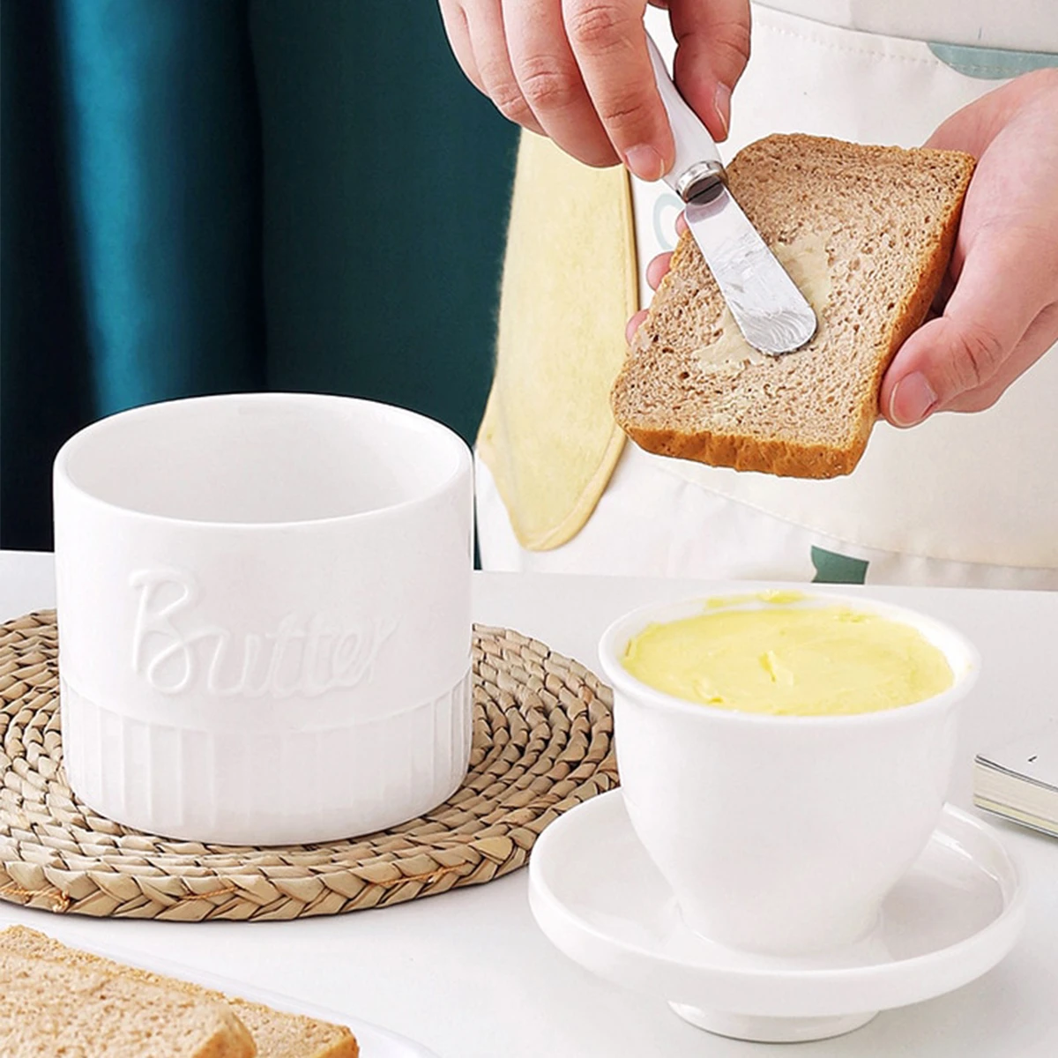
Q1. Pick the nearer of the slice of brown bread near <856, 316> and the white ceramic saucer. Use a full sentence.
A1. In this photo, of the slice of brown bread near <856, 316> and the white ceramic saucer, the one closer to the camera is the white ceramic saucer.

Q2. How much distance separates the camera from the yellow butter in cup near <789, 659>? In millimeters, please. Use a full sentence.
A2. The yellow butter in cup near <789, 659> has a depth from the camera of 603mm.

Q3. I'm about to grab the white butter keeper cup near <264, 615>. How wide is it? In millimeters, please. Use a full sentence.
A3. The width across the white butter keeper cup near <264, 615> works out to 101mm.

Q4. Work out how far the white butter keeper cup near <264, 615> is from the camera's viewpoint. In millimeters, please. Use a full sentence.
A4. The depth of the white butter keeper cup near <264, 615> is 646mm.

